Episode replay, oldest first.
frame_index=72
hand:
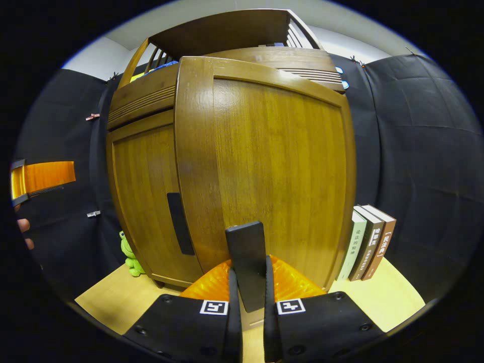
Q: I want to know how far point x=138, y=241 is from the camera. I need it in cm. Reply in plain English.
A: Roughly 35.1 cm from the viewpoint.
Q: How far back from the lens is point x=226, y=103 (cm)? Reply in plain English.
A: Close to 13.0 cm.
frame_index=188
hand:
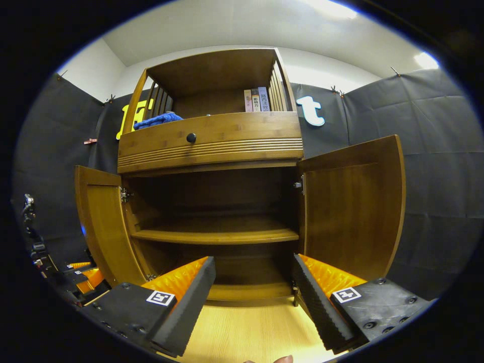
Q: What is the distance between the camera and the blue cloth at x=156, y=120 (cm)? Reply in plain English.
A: That's 44.2 cm.
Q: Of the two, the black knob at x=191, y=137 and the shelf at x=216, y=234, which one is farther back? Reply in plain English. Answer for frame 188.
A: The shelf, it's more distant.
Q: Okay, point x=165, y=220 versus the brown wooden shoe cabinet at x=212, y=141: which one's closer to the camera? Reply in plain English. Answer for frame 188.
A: The brown wooden shoe cabinet at x=212, y=141, it seems.
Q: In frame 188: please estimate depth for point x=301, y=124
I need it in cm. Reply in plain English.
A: Close to 93.3 cm.
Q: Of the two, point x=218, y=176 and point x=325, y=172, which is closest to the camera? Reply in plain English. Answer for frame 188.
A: Point x=325, y=172 is closest.
